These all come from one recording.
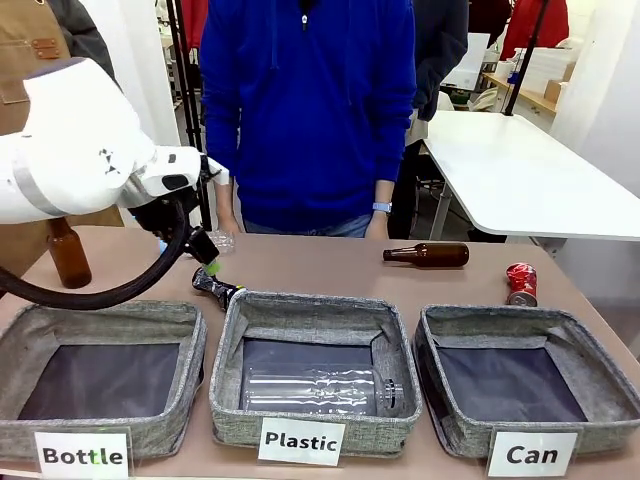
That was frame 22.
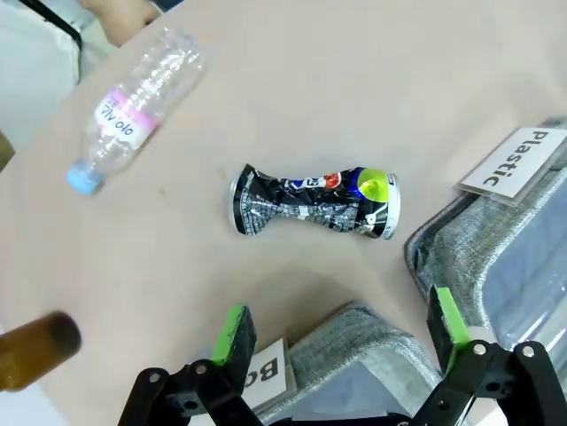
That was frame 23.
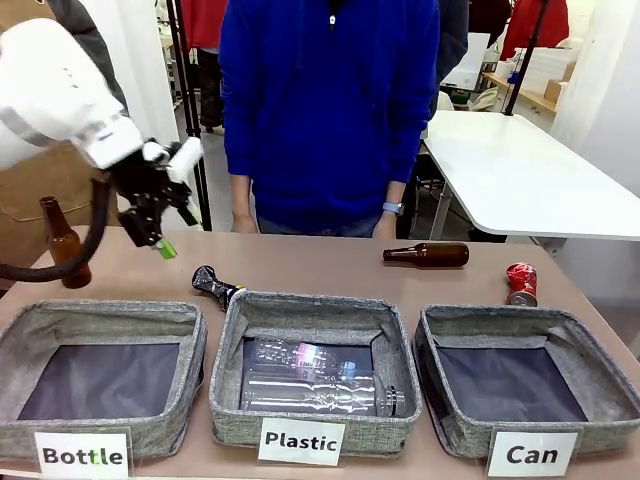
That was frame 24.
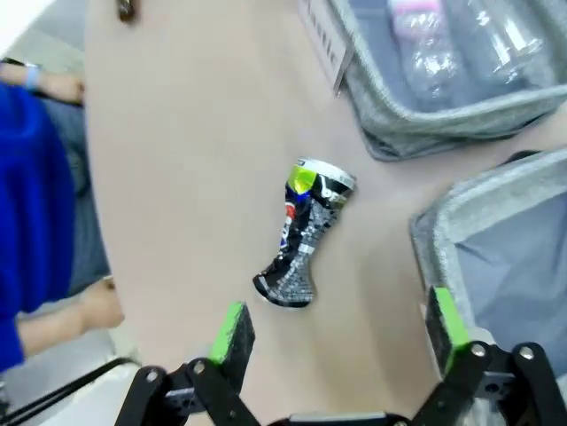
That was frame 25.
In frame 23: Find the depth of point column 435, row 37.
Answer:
280 millimetres
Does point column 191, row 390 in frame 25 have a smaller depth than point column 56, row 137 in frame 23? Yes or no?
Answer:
Yes
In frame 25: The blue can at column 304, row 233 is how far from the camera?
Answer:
263 millimetres
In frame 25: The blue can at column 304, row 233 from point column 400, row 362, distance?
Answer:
167 millimetres
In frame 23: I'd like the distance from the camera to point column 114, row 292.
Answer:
287 millimetres
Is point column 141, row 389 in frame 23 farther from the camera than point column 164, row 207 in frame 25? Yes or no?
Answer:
No
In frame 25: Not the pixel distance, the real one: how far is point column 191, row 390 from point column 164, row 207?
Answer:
287 millimetres
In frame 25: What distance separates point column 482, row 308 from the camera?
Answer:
259 millimetres
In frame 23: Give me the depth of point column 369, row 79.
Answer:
282 millimetres
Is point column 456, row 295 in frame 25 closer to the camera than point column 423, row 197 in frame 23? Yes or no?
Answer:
Yes
